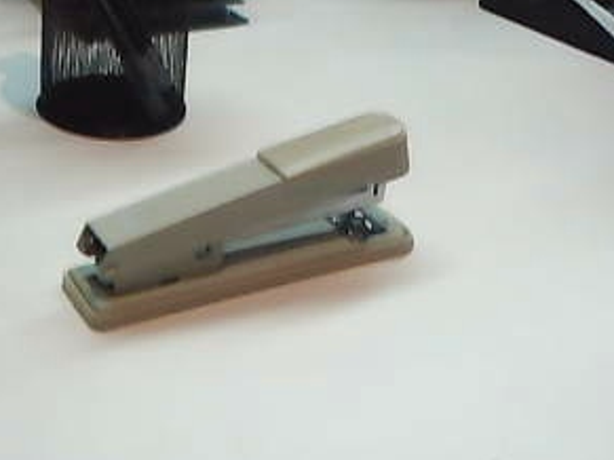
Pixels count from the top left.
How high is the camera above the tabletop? approx. 228 mm
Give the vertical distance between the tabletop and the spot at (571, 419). approx. 0 mm
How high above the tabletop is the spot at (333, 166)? approx. 47 mm
